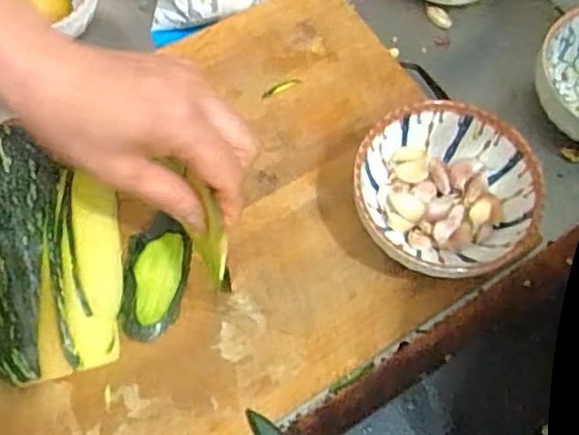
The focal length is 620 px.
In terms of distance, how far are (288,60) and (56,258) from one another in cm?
23.0

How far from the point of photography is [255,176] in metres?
0.44

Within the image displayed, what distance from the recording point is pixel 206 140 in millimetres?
290

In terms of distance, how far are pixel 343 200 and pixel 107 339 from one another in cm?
18.2

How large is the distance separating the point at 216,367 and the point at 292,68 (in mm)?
231

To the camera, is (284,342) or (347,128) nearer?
(284,342)

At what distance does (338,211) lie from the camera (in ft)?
1.41

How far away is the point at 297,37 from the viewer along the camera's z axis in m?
0.48

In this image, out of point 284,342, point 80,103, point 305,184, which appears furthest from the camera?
point 305,184

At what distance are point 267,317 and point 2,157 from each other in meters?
0.19

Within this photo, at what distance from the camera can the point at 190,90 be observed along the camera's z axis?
28.9 centimetres

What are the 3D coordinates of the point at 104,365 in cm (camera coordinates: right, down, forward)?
(-11.3, 9.0, 37.8)

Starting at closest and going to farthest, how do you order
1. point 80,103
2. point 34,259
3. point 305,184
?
1. point 80,103
2. point 34,259
3. point 305,184

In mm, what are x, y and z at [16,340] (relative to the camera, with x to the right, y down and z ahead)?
(-148, 67, 337)

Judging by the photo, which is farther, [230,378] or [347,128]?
[347,128]

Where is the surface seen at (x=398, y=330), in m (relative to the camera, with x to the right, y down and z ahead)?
(0.071, 0.074, 0.403)

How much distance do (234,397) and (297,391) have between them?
0.127ft

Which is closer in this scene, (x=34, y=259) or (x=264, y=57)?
(x=34, y=259)

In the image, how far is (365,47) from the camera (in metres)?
0.48

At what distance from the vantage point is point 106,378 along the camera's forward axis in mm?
376

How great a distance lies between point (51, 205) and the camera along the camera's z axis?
14.38 inches

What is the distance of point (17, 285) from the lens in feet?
1.13

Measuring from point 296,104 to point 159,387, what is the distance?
0.22m
